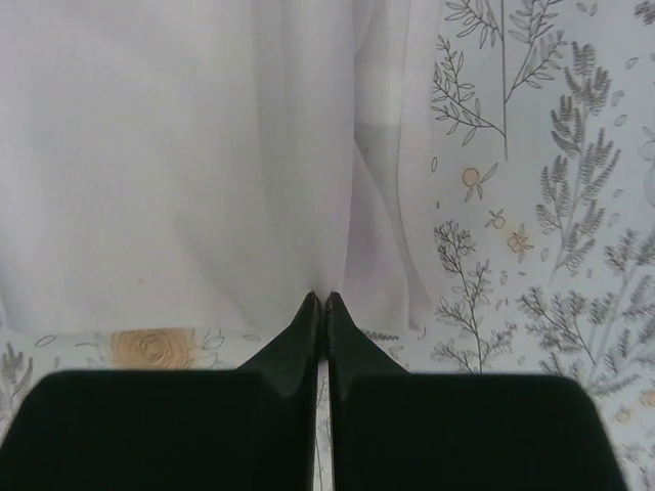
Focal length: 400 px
How far away from the viewer does point (373, 99) sit? Measure in centimetres. -> Approx. 18 cm
Find the real distance, not the image one, between point (470, 133) and point (96, 104). Measure in centimetres. -> Approx. 17 cm
Estimate depth: point (201, 141). Measure in centimetres. -> Approx. 18 cm
Point (262, 21) or point (226, 343): which one is nearer the camera? -> Point (262, 21)
What depth does the camera see point (470, 133) at? Measure in centimetres. -> Approx. 19 cm
what is distance between point (226, 343) and point (401, 108)
Measure in centimetres. -> Approx. 15 cm
